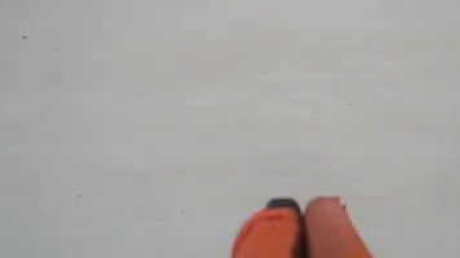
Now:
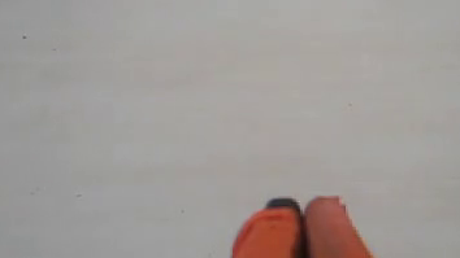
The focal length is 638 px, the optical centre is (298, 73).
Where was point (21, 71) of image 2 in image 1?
[20, 72]
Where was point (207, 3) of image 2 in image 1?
[206, 3]
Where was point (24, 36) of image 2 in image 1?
[23, 37]
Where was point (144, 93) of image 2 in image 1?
[144, 94]
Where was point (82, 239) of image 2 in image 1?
[81, 239]
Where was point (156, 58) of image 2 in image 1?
[156, 59]
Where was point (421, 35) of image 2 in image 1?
[421, 35]
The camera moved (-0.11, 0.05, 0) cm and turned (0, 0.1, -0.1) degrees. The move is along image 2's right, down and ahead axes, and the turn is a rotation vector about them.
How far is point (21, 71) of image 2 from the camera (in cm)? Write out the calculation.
Match in image 1: (20, 72)
Lens distortion: small
Corrected for the turn = (20, 72) rotated by (0, -0.1, 0.1) degrees = (19, 72)
Disparity in x = 19 - 21 = -2 px, too small to triangulate
Depth ≈ 51.9 cm
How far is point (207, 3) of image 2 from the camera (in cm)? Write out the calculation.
Match in image 1: (206, 3)
Lens distortion: small
Corrected for the turn = (206, 3) rotated by (0, -0.1, 0.1) degrees = (205, 3)
Disparity in x = 205 - 207 = -2 px, too small to triangulate
Depth ≈ 62.6 cm
